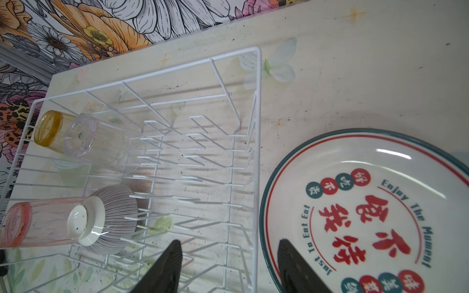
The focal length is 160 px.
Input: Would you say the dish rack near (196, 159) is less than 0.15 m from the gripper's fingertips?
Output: no
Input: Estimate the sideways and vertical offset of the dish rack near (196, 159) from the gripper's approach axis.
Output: left: 0.058 m, down: 0.054 m
